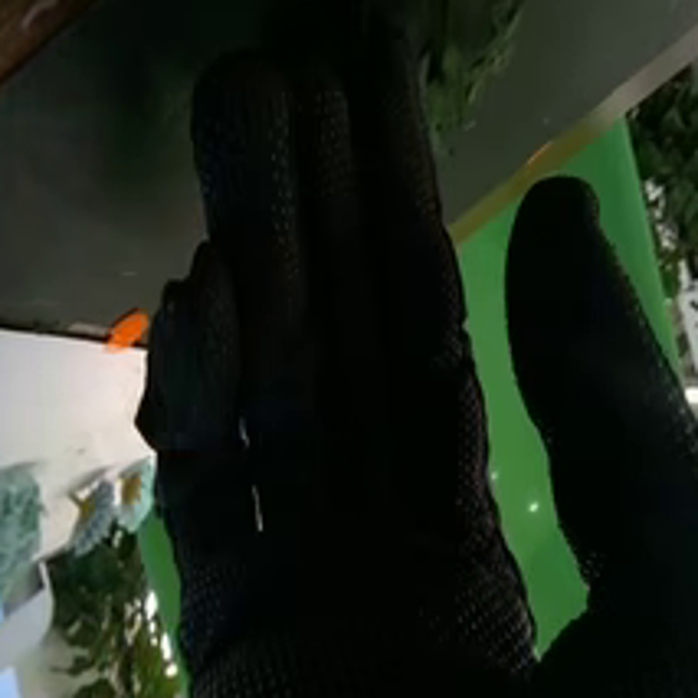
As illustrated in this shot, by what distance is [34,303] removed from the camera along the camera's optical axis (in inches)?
4.62

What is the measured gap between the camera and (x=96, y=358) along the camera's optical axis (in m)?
0.163

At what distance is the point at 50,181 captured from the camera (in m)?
0.090

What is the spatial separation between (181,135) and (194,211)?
0.028 metres

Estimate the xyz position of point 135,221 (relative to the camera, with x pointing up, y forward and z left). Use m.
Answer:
(0.022, 0.116, 0.066)

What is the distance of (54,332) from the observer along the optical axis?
0.435 ft

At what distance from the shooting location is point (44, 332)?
13.0 centimetres

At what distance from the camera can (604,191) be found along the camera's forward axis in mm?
1257

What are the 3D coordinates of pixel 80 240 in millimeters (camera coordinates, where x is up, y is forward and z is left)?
(18, 109, 79)

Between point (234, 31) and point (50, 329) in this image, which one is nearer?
point (234, 31)

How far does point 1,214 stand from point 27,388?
3.13 inches

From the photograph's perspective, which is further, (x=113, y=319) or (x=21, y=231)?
(x=113, y=319)

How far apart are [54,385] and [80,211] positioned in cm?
8.4

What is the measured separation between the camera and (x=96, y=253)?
0.117 metres

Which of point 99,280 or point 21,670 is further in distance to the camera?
point 21,670

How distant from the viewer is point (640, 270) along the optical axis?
1243mm

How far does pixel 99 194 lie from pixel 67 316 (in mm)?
46
